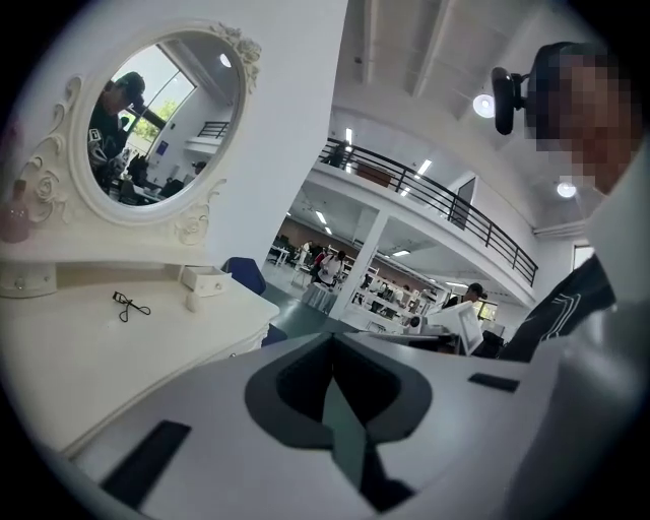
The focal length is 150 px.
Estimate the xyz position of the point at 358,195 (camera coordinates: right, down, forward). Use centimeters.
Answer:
(66.0, -134.1, 308.9)

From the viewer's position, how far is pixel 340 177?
3.087 meters

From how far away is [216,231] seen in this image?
65.9 cm

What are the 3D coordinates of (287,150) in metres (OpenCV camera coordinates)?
(-0.249, -0.691, 0.850)

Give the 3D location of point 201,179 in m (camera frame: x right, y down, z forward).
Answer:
(-0.463, -0.294, 0.437)

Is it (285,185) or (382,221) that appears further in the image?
(382,221)

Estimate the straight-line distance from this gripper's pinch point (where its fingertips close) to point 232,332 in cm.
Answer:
40.4

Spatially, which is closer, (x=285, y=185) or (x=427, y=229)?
(x=285, y=185)

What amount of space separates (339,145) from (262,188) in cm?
367.9

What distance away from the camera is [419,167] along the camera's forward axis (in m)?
4.155

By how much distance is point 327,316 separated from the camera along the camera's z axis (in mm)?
3006

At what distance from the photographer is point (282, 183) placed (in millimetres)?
997

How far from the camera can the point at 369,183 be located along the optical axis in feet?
9.810

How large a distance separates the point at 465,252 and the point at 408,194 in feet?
6.285

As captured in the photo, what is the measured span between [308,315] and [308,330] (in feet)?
1.754

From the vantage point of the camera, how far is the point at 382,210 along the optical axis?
9.777ft

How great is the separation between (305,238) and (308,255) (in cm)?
70.2

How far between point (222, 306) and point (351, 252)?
5.419 metres

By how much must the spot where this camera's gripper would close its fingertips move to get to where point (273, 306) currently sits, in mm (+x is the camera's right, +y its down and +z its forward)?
(-243, 158, 533)

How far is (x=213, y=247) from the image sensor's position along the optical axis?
681mm

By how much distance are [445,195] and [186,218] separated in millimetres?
4638

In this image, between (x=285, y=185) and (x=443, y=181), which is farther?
(x=443, y=181)

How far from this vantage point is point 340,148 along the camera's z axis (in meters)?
3.425

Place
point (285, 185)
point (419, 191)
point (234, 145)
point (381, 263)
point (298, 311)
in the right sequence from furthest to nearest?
point (381, 263) > point (419, 191) > point (298, 311) > point (285, 185) > point (234, 145)

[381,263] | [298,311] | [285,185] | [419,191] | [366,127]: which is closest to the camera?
[285,185]

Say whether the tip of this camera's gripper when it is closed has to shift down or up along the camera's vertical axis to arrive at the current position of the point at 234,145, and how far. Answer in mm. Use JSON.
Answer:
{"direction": "up", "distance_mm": 501}

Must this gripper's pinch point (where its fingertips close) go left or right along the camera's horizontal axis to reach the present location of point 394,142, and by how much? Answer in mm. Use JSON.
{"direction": "right", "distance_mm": 2041}
